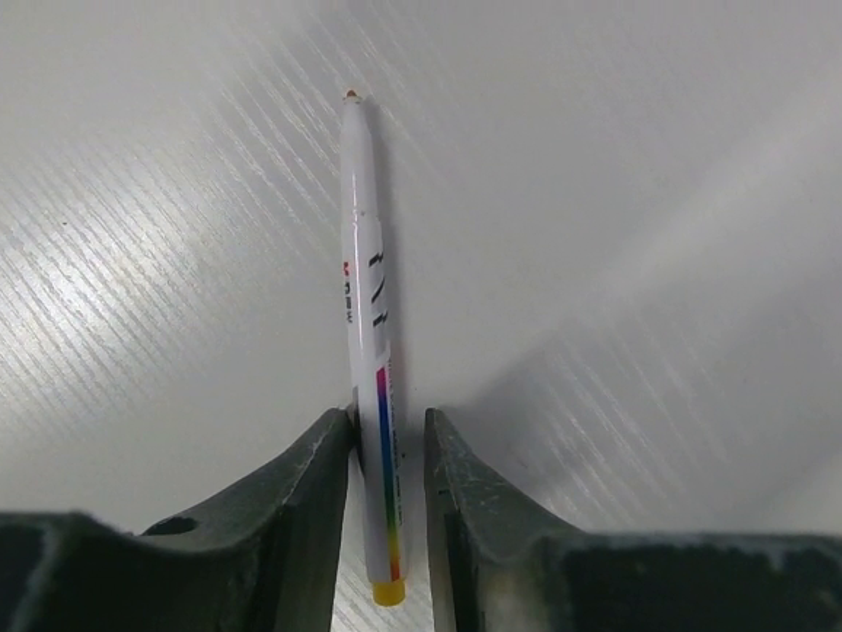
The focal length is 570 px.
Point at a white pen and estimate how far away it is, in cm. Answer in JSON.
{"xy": [363, 255], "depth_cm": 13.6}
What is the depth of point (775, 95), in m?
0.13
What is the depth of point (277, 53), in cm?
13.5
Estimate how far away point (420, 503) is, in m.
0.15
